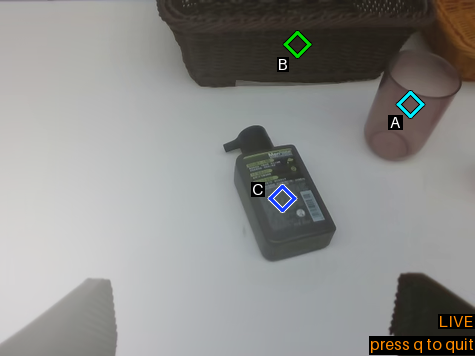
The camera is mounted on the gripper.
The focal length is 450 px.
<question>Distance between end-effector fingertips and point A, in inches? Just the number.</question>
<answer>13.4</answer>
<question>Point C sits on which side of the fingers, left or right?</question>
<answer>right</answer>
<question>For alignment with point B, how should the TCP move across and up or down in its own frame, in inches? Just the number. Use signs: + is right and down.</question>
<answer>[2.3, -0.7]</answer>
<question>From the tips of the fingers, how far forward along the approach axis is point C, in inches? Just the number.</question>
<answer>10.1</answer>
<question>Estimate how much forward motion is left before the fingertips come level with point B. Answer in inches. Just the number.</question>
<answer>15.7</answer>
